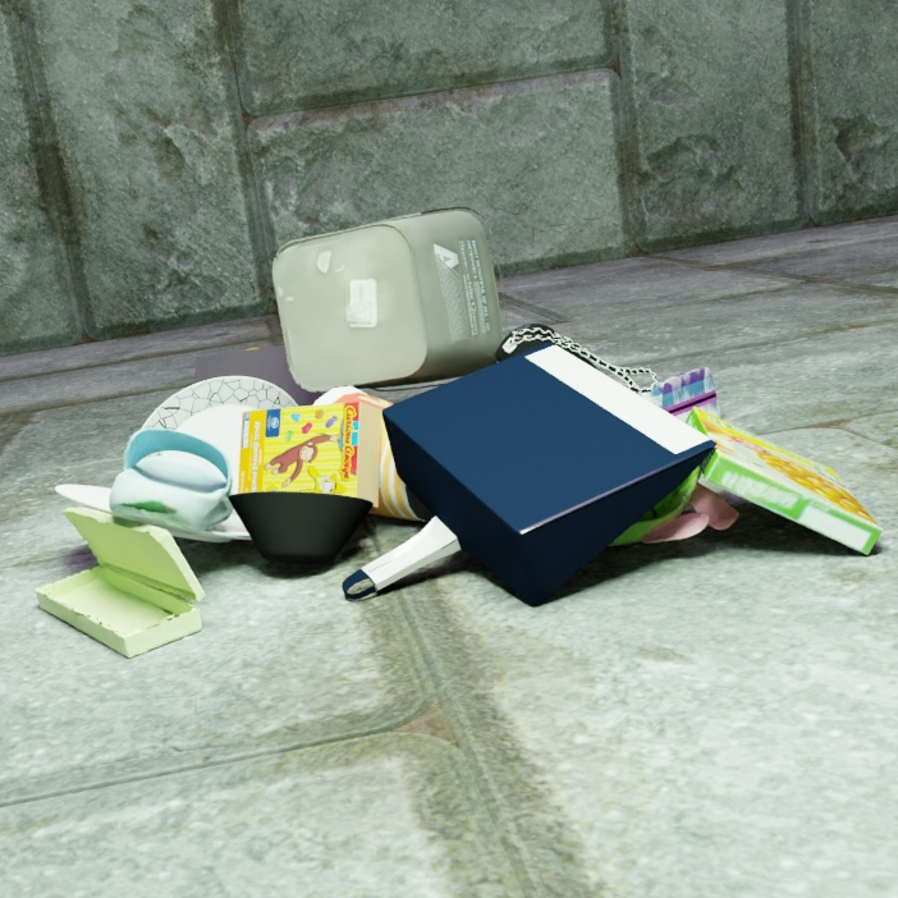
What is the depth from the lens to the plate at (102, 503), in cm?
108.3
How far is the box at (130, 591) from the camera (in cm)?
94.6
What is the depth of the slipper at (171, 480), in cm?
100.8
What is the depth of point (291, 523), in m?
0.97
